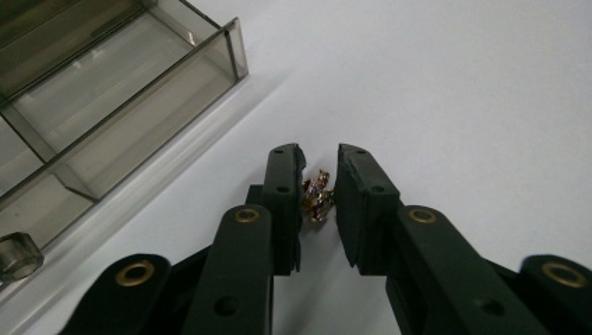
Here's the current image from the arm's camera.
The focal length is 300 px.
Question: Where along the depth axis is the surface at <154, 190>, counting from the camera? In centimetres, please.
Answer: 11.3

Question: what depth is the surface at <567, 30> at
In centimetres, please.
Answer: 14.4

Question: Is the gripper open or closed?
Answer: It is partly open, with a gap between its two fingers.

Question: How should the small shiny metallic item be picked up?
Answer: Grip it gently, since it is small and looks delicate.

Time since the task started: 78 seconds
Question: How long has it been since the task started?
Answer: 78 seconds

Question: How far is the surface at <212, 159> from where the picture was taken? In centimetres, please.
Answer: 11.8

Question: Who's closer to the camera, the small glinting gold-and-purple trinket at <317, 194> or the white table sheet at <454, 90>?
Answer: small glinting gold-and-purple trinket

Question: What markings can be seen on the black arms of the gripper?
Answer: They have round holes, some of them ringed with brass-coloured metal.

